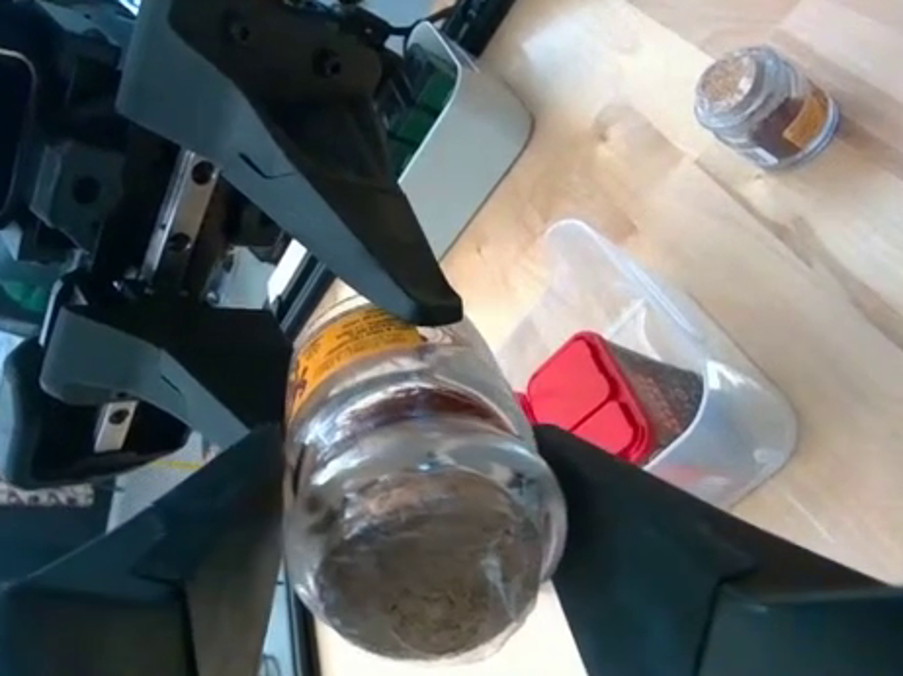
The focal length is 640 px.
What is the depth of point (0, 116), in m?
0.143
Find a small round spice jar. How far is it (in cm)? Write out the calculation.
Location: (767, 110)
Edges: (712, 66), (818, 152)
Size in pixels = √((818 - 712)² + (152 - 66)²) = 136 px
Actual size ≈ 6.4 cm
Distance from the camera = focal length · actual size / size in pixels = 640 · 6.4 / 136 = 30.1 cm
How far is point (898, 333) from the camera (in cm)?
25.3
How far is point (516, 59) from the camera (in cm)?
55.0
